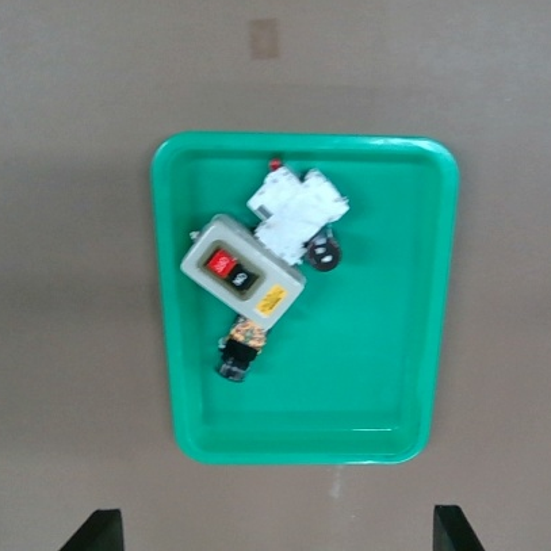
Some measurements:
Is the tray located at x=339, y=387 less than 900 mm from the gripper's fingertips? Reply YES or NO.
YES

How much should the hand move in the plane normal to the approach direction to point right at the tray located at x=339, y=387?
36 mm to the right; 45 mm down

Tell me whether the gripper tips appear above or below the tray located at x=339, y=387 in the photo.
below

